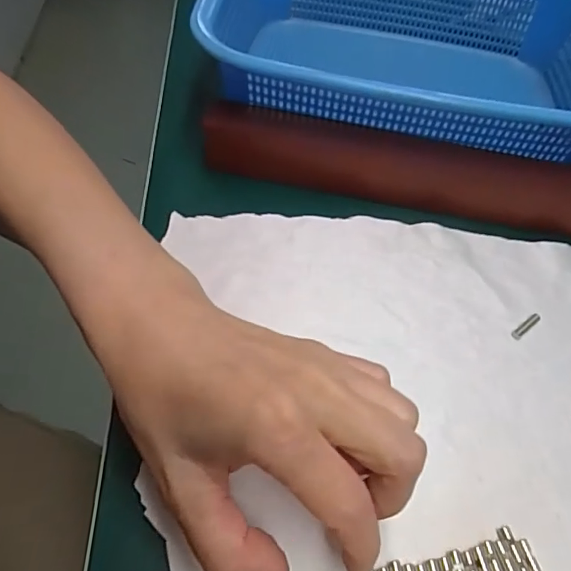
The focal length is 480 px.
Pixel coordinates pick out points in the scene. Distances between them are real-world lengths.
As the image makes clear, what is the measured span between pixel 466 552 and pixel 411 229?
0.574ft

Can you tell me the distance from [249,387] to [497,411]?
0.140m

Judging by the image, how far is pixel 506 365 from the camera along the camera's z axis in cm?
24.6

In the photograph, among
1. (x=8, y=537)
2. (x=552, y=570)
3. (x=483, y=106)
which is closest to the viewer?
(x=552, y=570)

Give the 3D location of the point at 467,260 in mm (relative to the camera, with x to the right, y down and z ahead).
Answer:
(110, -15, 277)

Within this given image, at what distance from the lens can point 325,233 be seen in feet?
0.953

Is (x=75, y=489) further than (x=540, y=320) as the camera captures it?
Yes

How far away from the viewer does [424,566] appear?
19.3 cm

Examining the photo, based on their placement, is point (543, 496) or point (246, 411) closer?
point (246, 411)

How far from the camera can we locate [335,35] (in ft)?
1.395

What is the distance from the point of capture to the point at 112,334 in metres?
0.186

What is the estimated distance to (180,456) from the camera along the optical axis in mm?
170

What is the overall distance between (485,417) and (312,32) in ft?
1.189

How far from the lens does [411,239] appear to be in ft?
0.955

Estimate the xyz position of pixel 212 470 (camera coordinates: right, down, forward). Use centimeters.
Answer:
(-2.4, 6.2, 17.0)

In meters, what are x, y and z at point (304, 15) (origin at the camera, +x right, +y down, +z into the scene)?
(0.018, -0.244, 0.419)

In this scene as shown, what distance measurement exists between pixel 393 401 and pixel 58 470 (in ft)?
0.820

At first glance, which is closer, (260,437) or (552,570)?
(260,437)

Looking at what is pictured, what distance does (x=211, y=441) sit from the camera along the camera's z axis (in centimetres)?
16.3

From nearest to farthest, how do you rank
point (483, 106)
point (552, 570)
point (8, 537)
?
point (552, 570) → point (483, 106) → point (8, 537)

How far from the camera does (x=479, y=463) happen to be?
21.9 centimetres

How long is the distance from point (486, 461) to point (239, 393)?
0.434ft

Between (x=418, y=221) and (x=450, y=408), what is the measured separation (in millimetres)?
120
